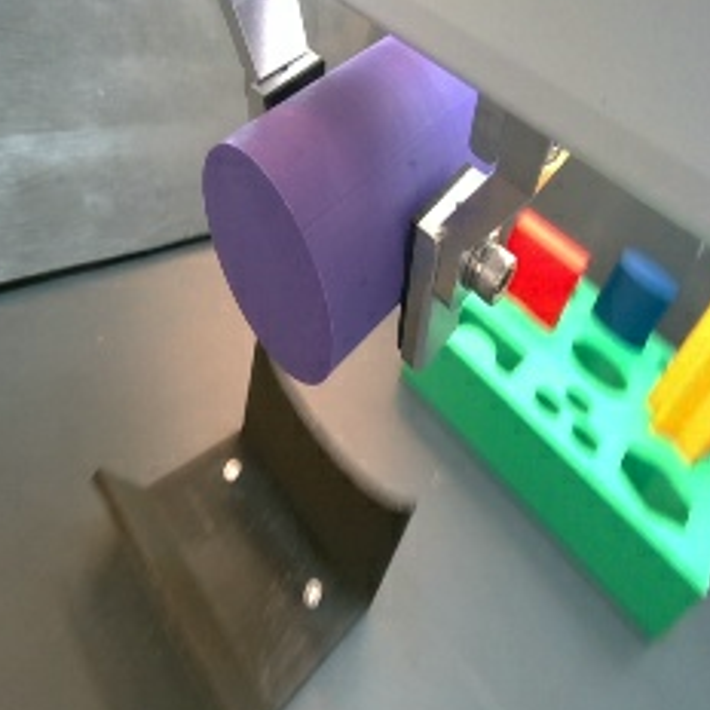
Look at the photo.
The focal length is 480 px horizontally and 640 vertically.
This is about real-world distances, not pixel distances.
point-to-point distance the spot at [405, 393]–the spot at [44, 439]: 26 cm.
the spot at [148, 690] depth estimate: 22 cm.
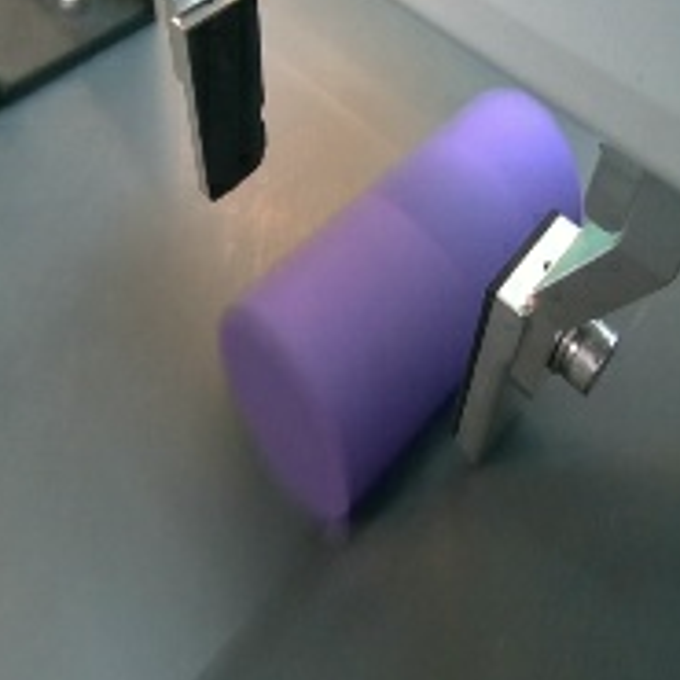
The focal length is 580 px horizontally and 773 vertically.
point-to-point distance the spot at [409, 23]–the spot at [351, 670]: 23 cm.
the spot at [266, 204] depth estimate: 22 cm.
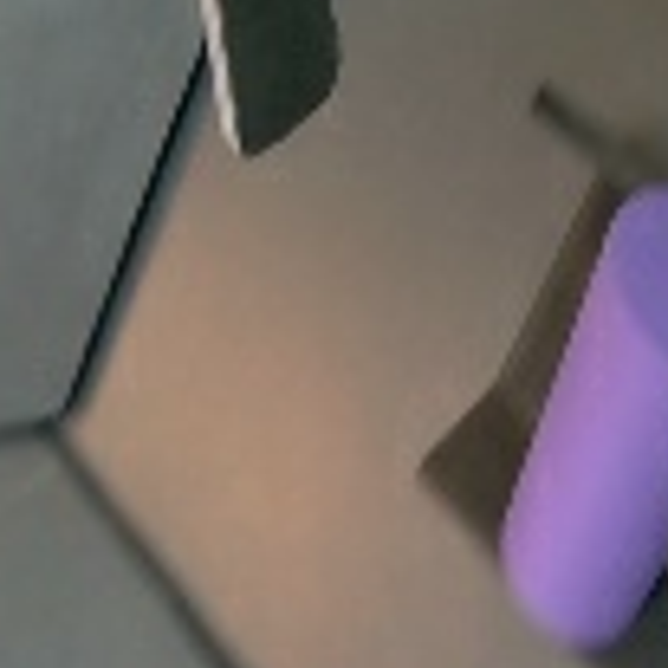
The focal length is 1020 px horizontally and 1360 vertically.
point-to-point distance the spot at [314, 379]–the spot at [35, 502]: 15 cm.
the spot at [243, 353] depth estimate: 43 cm.
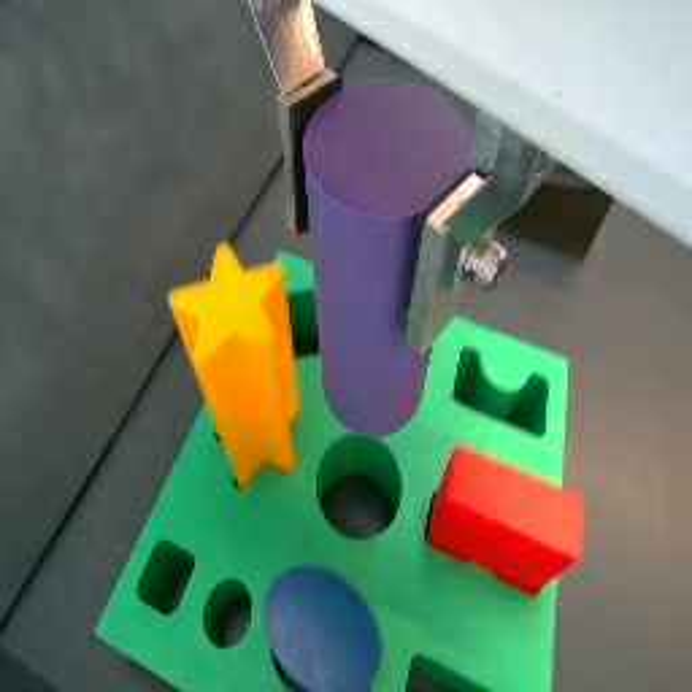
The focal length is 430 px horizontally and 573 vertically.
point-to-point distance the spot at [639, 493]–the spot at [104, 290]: 42 cm.
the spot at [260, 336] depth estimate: 18 cm.
